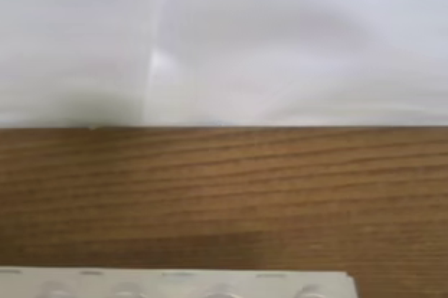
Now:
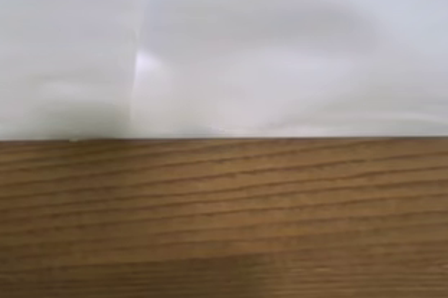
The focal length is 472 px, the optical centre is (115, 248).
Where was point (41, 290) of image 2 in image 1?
[65, 261]
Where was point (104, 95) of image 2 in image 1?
[122, 88]
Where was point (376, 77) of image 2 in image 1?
[368, 72]
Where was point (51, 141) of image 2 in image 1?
[72, 129]
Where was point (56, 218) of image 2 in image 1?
[78, 198]
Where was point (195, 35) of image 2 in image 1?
[204, 35]
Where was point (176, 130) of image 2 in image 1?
[186, 119]
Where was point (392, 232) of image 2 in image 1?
[380, 213]
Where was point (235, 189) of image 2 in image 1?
[239, 173]
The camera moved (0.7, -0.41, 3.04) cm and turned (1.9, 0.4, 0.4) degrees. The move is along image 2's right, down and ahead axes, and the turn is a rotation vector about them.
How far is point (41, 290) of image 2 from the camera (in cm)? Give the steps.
Match in image 1: (65, 261)
Lens distortion: small
With the camera's turn undone = (65, 261) rotated by (-1.9, -0.4, -0.4) degrees = (62, 277)
Shift in x = 62 - 41 = 21 px
Pixels from centre = 62 - 115 = -53 px
Depth = (focal length * move right - pixels from centre * move ahead) / shift = (472 * 0.7 - (-53) * 3.04) / 21 = (330.4 - (-161.12)) / 21 = 491.52 / 21 = 23.4 cm
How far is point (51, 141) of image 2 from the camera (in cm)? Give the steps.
Match in image 1: (72, 129)
Lens distortion: small
With the camera's turn undone = (72, 129) rotated by (-1.9, -0.4, -0.4) degrees = (68, 146)
Shift in x = 68 - 51 = 17 px
Pixels from centre = 68 - 115 = -47 px
Depth = (focal length * move right - pixels from centre * move ahead) / shift = (472 * 0.7 - (-47) * 3.04) / 17 = (330.4 - (-142.88)) / 17 = 473.28 / 17 = 27.8 cm
